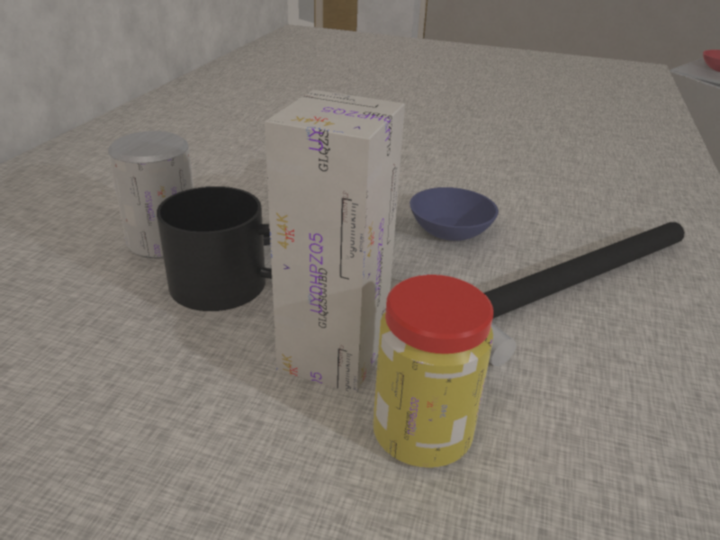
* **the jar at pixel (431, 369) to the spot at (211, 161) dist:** 565 millimetres
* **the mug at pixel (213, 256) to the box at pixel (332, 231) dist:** 160 millimetres
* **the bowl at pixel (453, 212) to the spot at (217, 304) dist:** 304 millimetres
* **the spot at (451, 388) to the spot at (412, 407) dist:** 29 millimetres
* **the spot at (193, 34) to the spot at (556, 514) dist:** 1089 millimetres
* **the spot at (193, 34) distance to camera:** 1173 millimetres
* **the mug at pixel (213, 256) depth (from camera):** 517 millimetres
